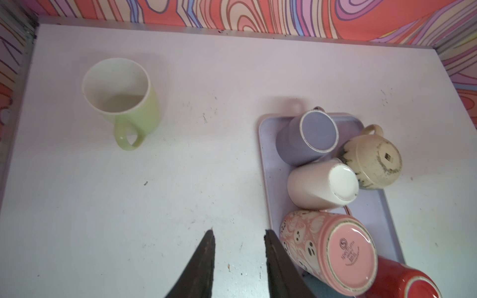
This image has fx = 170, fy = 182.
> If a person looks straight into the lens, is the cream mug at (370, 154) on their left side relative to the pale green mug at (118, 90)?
Yes
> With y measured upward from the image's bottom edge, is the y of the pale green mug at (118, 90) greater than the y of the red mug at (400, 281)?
Yes
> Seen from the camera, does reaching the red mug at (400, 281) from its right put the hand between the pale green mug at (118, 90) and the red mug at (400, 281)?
No
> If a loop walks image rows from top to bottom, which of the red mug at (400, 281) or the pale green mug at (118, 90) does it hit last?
The red mug
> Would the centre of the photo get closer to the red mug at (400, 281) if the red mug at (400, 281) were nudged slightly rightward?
No
